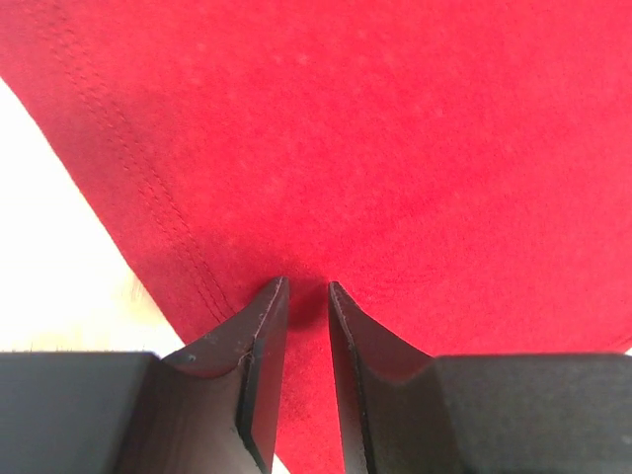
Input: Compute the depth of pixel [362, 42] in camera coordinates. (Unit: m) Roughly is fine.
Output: 0.13 m.
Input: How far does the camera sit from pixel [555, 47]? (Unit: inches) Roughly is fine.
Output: 5 in.
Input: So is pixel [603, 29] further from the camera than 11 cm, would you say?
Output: Yes.
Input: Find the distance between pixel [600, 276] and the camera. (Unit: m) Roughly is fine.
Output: 0.17 m.
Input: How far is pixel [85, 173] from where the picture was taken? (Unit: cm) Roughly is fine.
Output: 12 cm.
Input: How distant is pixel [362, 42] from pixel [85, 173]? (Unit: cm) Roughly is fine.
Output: 10 cm.
